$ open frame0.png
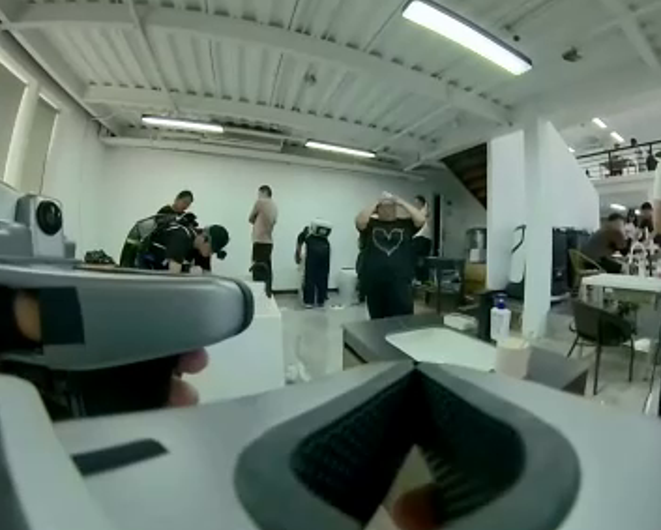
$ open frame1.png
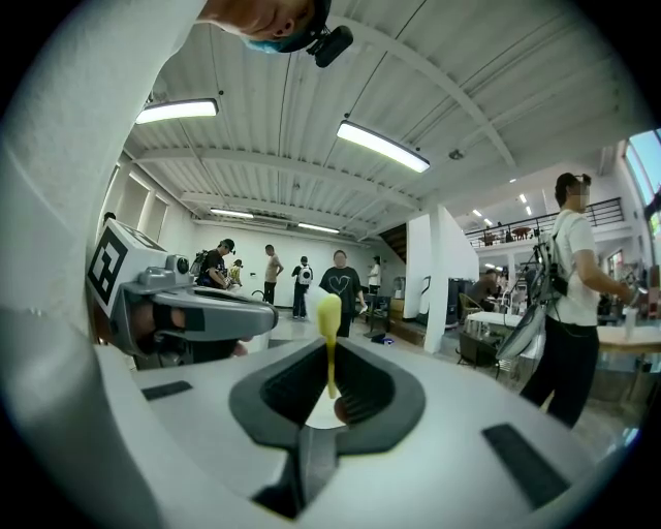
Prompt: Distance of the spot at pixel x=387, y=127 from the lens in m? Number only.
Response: 1.08

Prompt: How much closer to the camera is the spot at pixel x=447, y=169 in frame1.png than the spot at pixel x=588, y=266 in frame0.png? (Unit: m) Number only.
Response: 0.73

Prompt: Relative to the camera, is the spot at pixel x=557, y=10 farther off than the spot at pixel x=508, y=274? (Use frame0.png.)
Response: No.

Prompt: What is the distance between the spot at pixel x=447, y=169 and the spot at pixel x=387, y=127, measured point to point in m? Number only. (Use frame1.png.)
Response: 0.84

